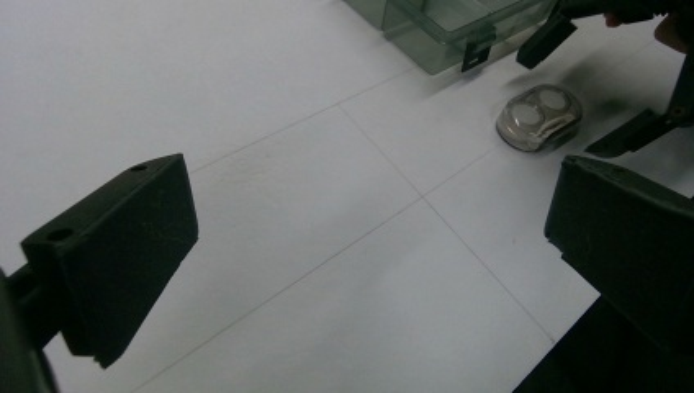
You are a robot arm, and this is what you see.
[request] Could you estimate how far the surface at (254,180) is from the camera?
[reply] Around 21.7 centimeters.
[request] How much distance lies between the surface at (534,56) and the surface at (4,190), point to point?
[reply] Around 36.0 centimeters.
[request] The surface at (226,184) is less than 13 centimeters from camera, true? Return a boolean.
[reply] False
